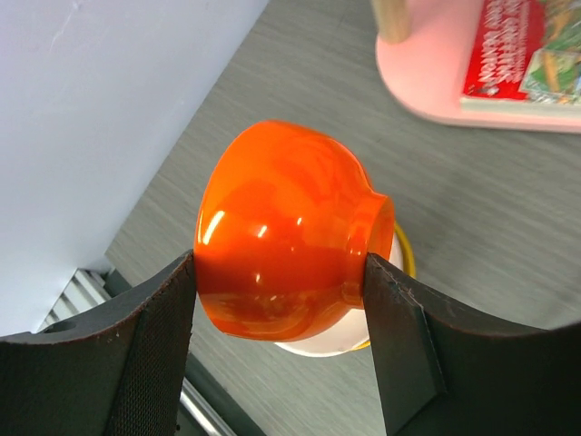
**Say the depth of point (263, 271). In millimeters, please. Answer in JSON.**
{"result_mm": 129}

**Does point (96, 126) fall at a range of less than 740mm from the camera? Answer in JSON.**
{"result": true}

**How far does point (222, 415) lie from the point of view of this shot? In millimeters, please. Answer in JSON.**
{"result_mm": 384}

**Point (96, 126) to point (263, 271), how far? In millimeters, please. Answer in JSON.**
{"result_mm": 376}

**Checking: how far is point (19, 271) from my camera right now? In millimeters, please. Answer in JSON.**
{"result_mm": 437}

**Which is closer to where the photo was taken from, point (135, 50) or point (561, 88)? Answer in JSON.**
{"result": "point (561, 88)"}

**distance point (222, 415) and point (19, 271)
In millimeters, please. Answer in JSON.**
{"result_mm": 307}

